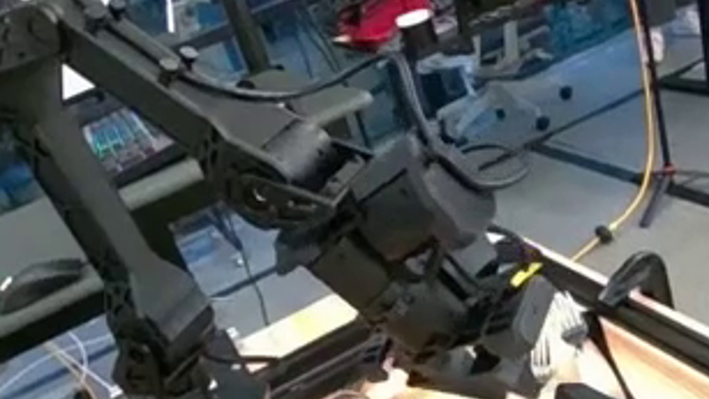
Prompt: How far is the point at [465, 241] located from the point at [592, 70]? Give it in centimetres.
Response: 369.4 cm.

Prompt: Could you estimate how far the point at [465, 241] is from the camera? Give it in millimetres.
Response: 451 mm.

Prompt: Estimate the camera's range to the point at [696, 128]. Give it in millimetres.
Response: 3106 mm.

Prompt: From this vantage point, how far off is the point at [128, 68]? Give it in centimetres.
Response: 50.8 cm.

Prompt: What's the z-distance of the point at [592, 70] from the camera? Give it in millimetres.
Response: 3896 mm.

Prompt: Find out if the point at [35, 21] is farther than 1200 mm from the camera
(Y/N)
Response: N.

